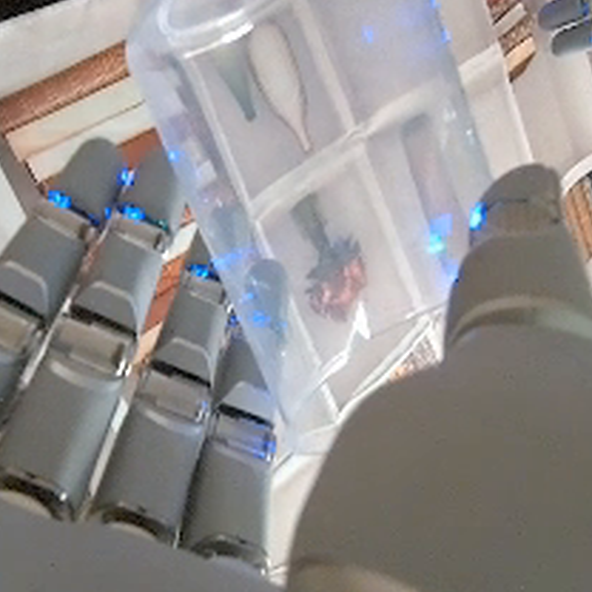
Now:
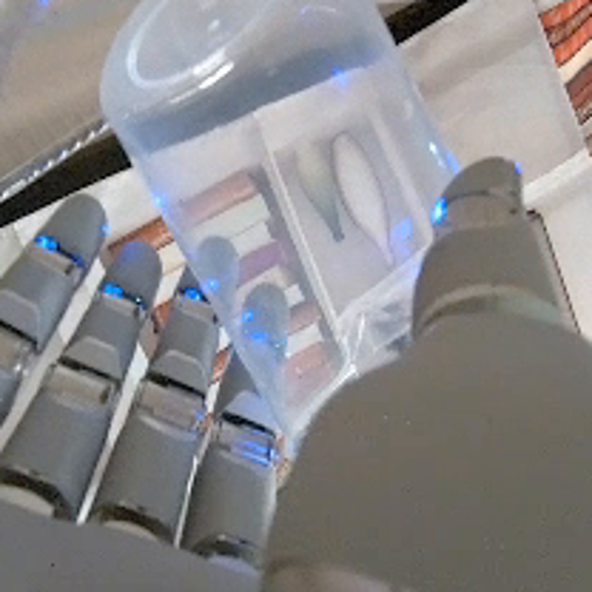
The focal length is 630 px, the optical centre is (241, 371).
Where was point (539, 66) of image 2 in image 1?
out of view
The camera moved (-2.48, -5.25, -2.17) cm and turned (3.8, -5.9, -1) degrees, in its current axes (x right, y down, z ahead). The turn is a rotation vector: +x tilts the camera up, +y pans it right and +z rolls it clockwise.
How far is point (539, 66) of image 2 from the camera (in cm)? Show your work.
In image 1: out of view, so can't triangulate
Depth ≈ 67.3 cm
